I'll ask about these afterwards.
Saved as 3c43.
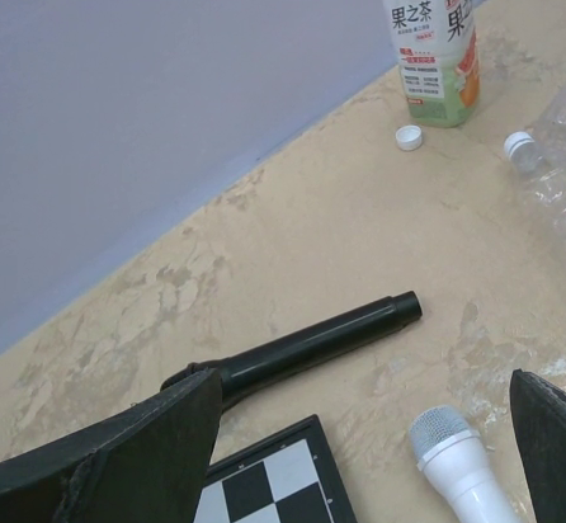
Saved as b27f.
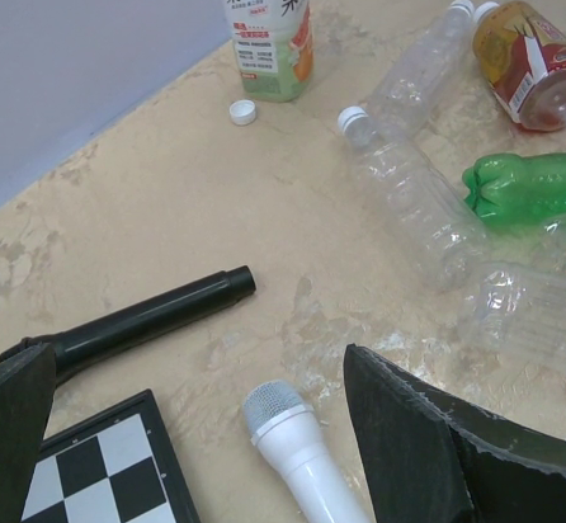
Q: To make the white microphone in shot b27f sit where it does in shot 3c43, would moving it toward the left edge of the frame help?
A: no
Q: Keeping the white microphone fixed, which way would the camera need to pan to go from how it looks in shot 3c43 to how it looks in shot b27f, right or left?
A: right
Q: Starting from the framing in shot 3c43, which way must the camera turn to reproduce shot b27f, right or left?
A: right
